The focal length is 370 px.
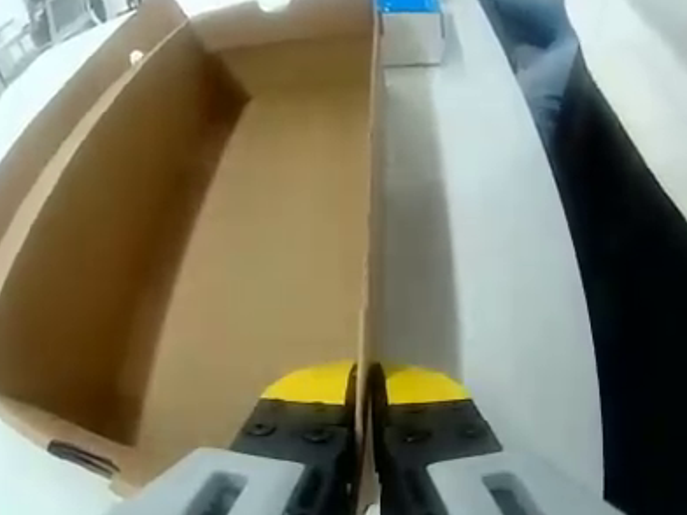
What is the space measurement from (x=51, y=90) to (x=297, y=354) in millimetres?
687

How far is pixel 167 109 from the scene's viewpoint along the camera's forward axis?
21.7 centimetres

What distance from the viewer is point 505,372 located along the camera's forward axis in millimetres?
157

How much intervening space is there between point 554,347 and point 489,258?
0.198ft

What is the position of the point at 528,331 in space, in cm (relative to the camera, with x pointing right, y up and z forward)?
(9.0, -3.9, 16.4)

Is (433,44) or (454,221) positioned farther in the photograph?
(433,44)

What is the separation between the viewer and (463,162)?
0.744ft

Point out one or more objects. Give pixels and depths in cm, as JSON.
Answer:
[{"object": "brown cardboard shoe box", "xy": [198, 232], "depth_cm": 22.4}]

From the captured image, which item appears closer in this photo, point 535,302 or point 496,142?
point 535,302

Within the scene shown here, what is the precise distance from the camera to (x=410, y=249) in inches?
7.89

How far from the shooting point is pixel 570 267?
17.6cm

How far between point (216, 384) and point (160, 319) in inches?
2.14

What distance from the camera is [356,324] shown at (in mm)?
179

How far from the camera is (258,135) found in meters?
0.264

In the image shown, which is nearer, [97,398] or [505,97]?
[97,398]

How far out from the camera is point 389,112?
265 millimetres

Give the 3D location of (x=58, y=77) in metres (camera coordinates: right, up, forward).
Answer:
(-0.568, 0.321, 0.502)
